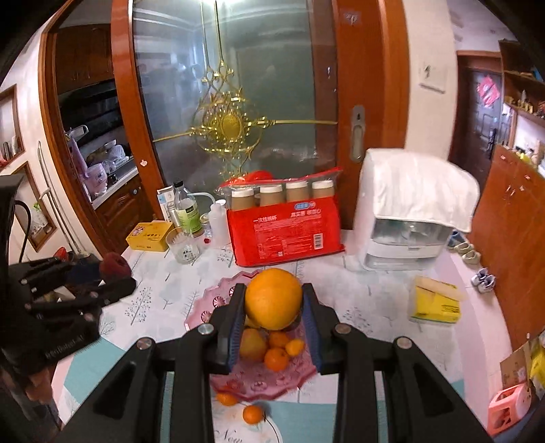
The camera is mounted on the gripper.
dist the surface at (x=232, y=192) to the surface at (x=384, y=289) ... 0.44 meters
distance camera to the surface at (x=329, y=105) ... 0.46 meters
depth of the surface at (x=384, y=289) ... 0.45 meters
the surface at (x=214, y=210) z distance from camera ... 0.57 meters
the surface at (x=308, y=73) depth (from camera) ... 0.42 meters
